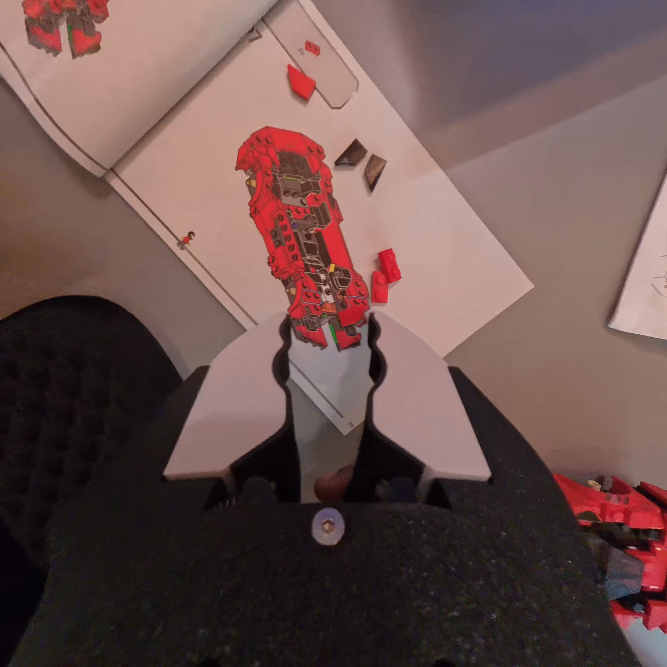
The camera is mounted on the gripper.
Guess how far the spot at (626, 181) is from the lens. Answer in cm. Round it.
13 cm
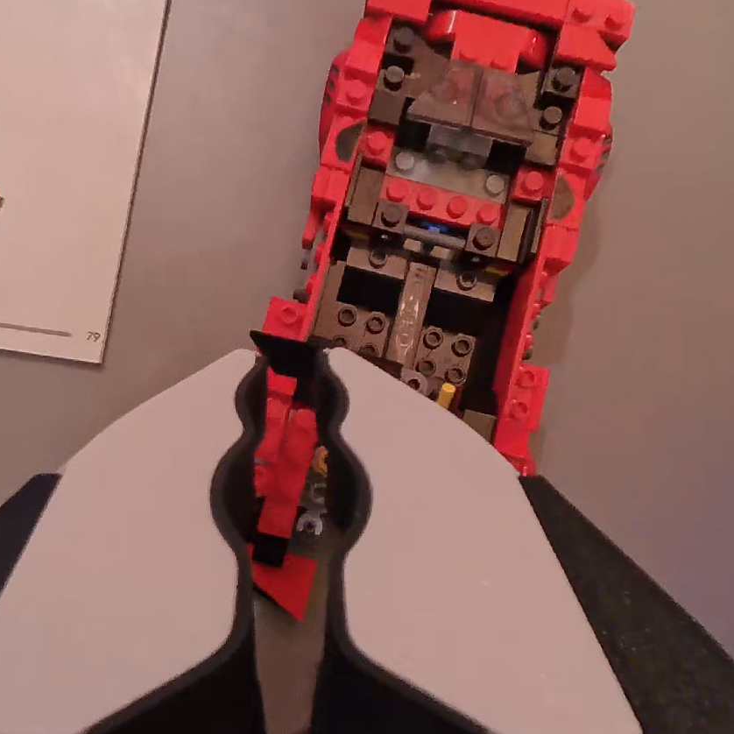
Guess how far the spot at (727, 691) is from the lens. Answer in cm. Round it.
7 cm
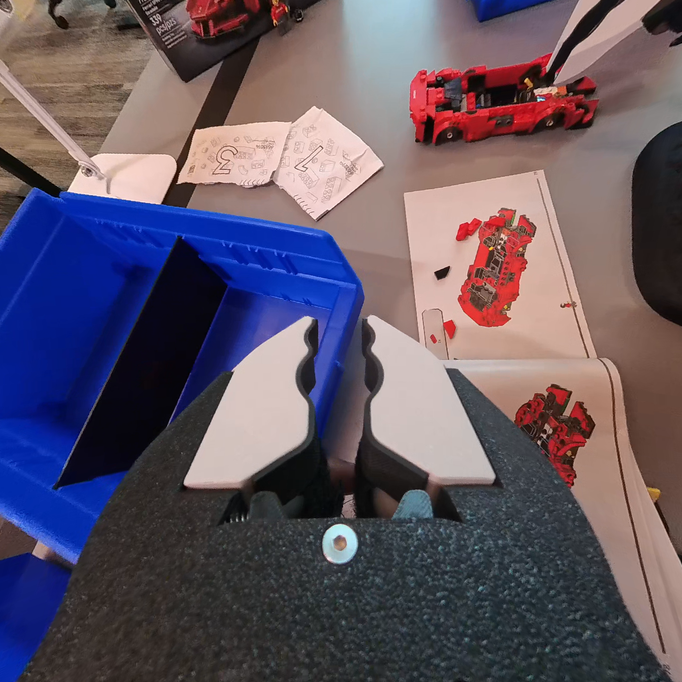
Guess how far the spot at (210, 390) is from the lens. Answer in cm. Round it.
9 cm
